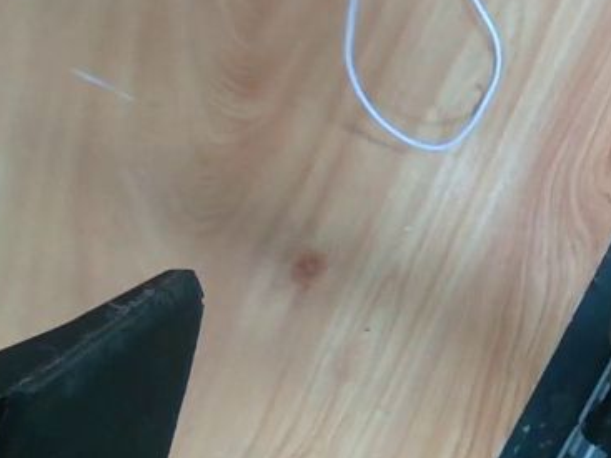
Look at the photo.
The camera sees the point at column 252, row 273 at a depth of 30 centimeters.
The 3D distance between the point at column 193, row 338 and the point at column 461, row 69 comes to 16 centimeters.
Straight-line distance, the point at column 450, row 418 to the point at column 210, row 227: 14 centimeters.
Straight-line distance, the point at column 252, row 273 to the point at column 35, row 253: 8 centimeters.
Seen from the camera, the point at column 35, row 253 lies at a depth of 30 centimeters.
